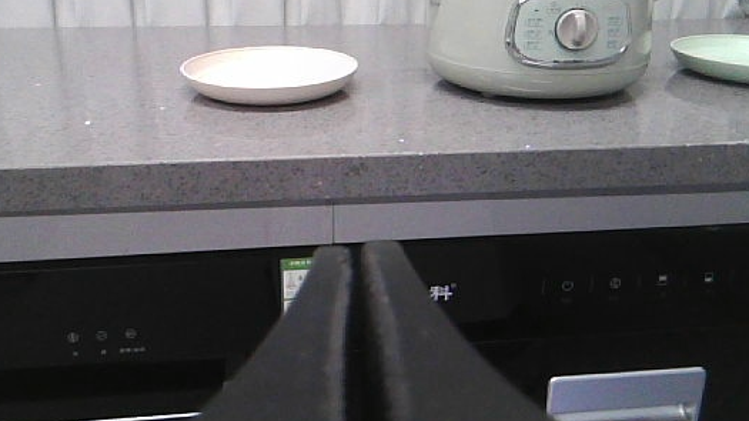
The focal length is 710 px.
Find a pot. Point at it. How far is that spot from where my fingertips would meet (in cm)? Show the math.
Where the fingertips would meet: at (355, 292), depth ≈ 12.0 cm
Pot: at (535, 36), depth ≈ 68.5 cm
Ahead = object depth - fingertip depth = 68.5 - 12.0 = 56.5 cm
Right of the fingertips ≈ 17.5 cm
Down from the fingertips ≈ -10.5 cm
Straight-line distance = sqrt(ahead^2 + right^2 + down^2) = sqrt(56.5^2 + 17.5^2 + (-10.5)^2) = 60.1 cm
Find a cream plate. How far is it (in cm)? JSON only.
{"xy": [266, 72], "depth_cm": 83.6}
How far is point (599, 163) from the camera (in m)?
0.617
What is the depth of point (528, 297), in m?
0.664
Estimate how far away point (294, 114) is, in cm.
69.5
